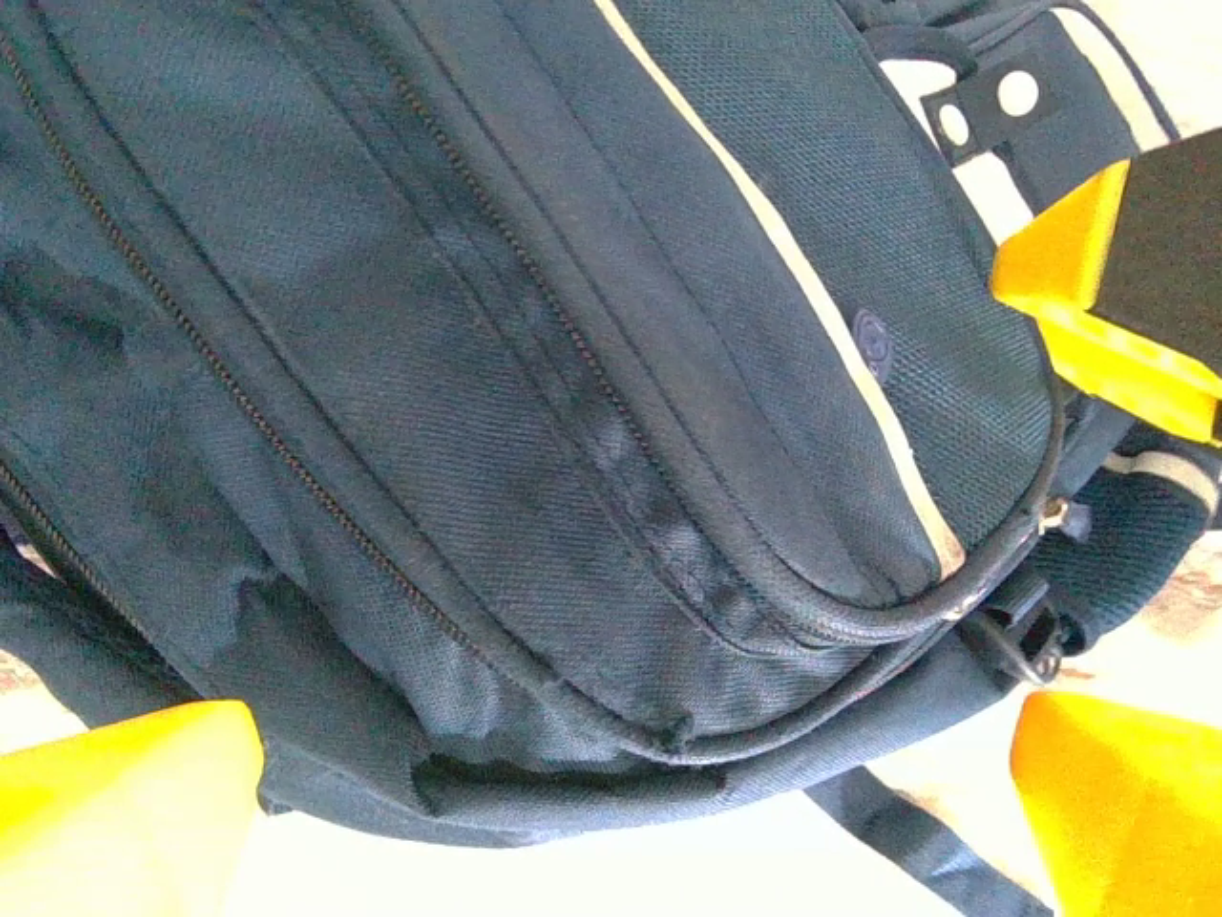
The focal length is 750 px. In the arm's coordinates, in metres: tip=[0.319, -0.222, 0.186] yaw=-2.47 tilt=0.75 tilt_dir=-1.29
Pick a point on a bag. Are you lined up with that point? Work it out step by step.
Bag: pixel (524, 396)
Going straight down, the gripper lands at: (541, 708)
Error right in the image ≈ -0.009 m
Error up in the image ≈ 0.052 m
Image right, in the arm's axes = (cos(yaw), sin(yaw)) = (cos(-2.47), sin(-2.47)) = (-0.783, -0.622)
Image up, in the arm's axes = (-sin(yaw), cos(yaw)) = (0.622, -0.783)
Move = error right × image right + error up × image up = -0.009 × (-0.783, -0.622) + 0.052 × (0.622, -0.783) = (0.039, -0.035) m
Target = tip + move = (0.319, -0.222) + (0.039, -0.035) = (0.358, -0.257) m
Length of the move = √(0.039² + (-0.035)²) = 0.052 m
Lined up (within 0.02 m)? 0.052 ≥ 0.02, so no
